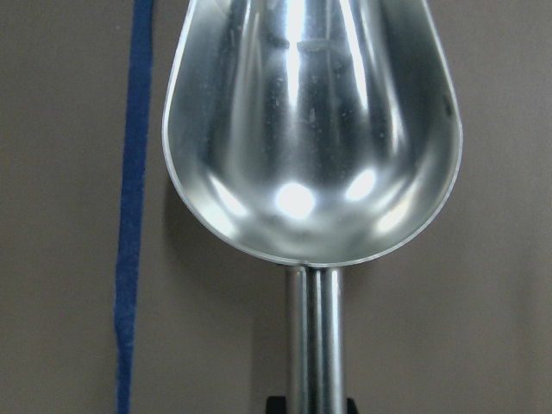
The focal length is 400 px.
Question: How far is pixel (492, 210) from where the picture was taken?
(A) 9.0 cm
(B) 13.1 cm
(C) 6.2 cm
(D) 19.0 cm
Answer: (D) 19.0 cm

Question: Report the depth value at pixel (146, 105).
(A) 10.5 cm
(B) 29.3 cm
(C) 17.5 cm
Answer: (C) 17.5 cm

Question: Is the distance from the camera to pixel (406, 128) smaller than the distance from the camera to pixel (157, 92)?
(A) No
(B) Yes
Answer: (B) Yes

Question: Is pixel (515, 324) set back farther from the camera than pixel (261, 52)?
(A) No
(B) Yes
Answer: (B) Yes

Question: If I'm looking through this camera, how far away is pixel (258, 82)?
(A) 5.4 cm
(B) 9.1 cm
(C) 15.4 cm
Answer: (C) 15.4 cm

